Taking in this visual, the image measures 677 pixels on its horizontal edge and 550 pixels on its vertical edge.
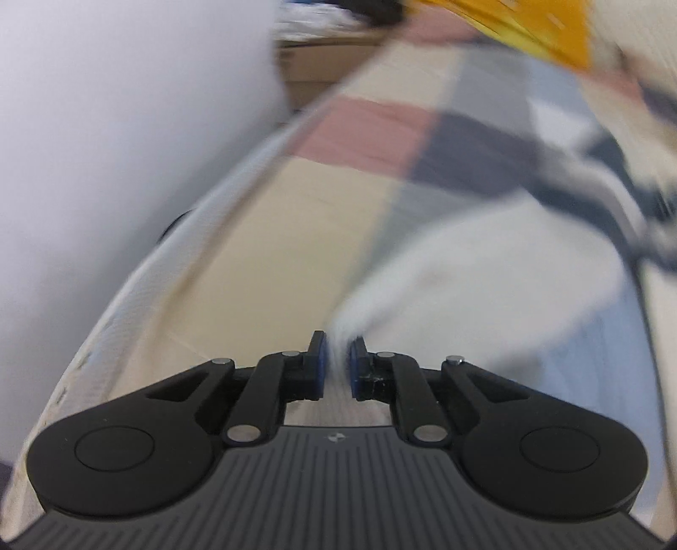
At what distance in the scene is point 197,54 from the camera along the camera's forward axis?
2.344 ft

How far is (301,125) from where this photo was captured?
1.383ft

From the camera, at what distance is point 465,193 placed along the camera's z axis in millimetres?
305

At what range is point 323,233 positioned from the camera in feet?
0.942

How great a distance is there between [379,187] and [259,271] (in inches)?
5.86

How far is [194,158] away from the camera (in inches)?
34.61

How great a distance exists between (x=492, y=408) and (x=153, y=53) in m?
0.961

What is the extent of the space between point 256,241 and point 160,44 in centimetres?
76.8

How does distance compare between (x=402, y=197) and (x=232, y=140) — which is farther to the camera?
(x=232, y=140)

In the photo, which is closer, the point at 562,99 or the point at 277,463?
the point at 277,463

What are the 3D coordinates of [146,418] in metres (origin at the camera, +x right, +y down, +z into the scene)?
(-0.044, 0.035, 0.058)

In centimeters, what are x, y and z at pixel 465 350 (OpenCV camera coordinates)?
(8.3, 5.5, 19.1)

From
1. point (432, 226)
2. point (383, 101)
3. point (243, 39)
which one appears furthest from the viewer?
point (243, 39)

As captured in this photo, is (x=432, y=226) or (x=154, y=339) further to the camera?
(x=432, y=226)

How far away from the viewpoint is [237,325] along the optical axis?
0.237 m

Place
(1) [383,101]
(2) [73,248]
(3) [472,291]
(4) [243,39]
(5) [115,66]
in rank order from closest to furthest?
(3) [472,291] < (1) [383,101] < (5) [115,66] < (2) [73,248] < (4) [243,39]

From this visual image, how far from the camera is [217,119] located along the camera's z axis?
89.4 centimetres

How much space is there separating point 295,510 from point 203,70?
1033 mm

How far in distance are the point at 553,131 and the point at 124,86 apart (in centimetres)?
94.0

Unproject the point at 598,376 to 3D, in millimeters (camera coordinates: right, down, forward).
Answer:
(200, 85, 171)

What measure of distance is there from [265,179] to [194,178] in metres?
0.699

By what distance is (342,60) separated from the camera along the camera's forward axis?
0.915m

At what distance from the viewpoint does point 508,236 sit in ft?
0.816
